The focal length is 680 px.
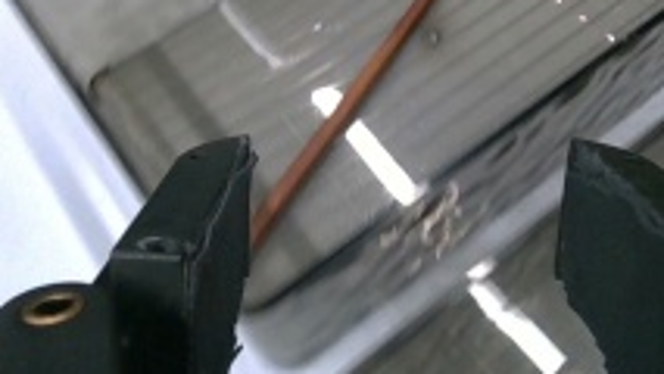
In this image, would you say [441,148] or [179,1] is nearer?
[441,148]

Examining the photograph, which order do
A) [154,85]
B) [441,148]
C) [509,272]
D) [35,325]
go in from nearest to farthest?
[35,325], [509,272], [441,148], [154,85]

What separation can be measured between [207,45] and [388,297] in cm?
13.3

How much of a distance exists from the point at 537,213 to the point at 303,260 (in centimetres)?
8.6

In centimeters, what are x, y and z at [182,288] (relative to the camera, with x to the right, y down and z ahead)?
(-1.5, 1.0, 7.1)

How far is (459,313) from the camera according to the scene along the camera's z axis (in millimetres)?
230

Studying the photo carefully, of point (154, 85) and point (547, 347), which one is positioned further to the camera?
point (154, 85)

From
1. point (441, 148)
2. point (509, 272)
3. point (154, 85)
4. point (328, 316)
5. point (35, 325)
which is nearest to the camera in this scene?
point (35, 325)

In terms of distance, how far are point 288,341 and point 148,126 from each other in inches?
4.58

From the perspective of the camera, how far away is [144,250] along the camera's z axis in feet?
0.236

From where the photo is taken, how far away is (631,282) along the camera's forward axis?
0.083 metres

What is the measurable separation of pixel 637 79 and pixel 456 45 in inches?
3.11

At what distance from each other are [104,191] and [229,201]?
0.627ft

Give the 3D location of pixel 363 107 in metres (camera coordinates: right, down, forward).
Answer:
(0.013, -0.032, 0.268)

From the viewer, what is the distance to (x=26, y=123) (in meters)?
0.279

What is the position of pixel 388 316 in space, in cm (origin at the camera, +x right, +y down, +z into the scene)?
(1.9, 4.3, 23.3)

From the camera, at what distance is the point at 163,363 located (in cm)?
7.4

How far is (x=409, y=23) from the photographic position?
0.282 m

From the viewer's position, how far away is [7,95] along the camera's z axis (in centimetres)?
28.6

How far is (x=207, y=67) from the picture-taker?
11.14 inches

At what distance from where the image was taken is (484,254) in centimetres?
23.9

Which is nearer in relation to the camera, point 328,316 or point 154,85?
point 328,316

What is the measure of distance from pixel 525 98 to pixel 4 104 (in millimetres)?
214
